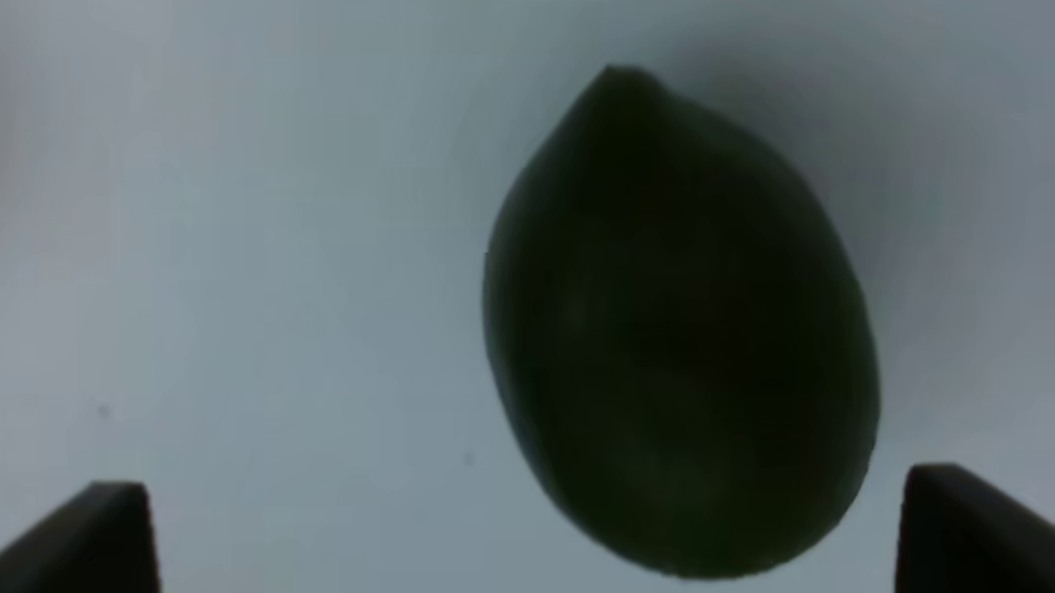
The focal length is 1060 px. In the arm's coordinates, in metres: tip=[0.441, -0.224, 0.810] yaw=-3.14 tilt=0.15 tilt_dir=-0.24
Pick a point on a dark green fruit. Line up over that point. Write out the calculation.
Dark green fruit: pixel (680, 348)
Where the gripper would land: (553, 382)
Error right in the picture ≈ 0.017 m
Error up in the picture ≈ 0.008 m
Picture right, in the arm's axes = (cos(yaw), sin(yaw)) = (cos(-3.14), sin(-3.14)) = (-1.000, -0.002)
Picture up, in the arm's axes = (-sin(yaw), cos(yaw)) = (0.002, -1.000)
Move = error right · picture right + error up · picture up = 0.017 · (-1.000, -0.002) + 0.008 · (0.002, -1.000) = (-0.017, -0.008) m
New position = tip + move = (0.441, -0.224) + (-0.017, -0.008) = (0.424, -0.232) m
Length of the move = √((-0.017)² + (-0.008)²) = 0.019 m
Already lined up (within 0.02 m)? 0.019 < 0.02, so yes
